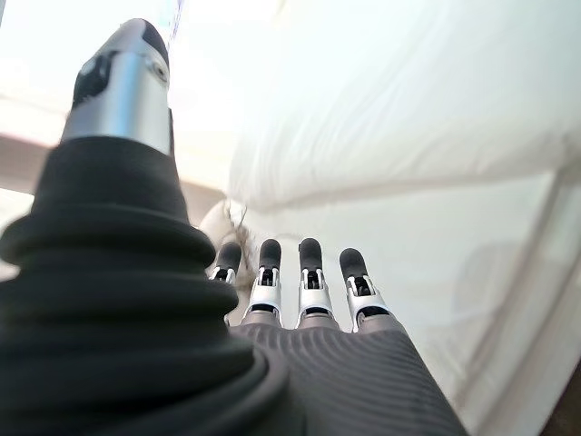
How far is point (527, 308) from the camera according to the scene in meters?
0.318

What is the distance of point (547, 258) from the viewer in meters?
0.317

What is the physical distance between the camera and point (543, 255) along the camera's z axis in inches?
12.47

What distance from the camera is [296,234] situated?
0.702 metres

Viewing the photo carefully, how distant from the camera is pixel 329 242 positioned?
58.7 centimetres

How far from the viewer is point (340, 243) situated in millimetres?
554

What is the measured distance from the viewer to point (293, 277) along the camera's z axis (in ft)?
2.206

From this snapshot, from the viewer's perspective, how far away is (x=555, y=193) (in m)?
0.315

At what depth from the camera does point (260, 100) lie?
0.850 meters
